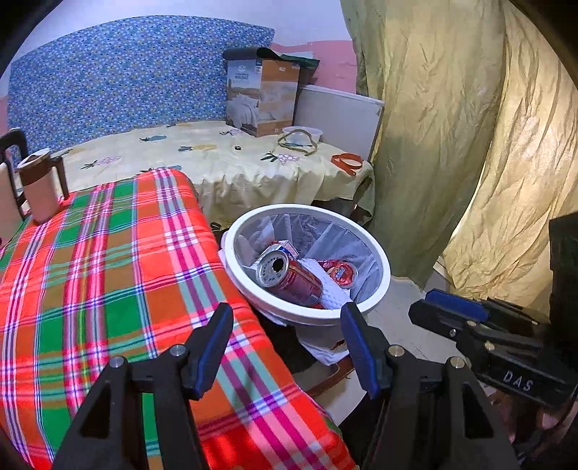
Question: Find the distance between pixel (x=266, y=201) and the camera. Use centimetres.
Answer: 75.4 centimetres

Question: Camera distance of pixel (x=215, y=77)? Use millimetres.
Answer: 1116 millimetres

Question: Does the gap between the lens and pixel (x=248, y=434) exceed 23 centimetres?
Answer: no

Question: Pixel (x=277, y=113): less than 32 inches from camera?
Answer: no

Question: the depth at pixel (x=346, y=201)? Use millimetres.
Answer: 1082 millimetres

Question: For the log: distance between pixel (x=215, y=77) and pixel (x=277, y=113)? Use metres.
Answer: 0.540 metres

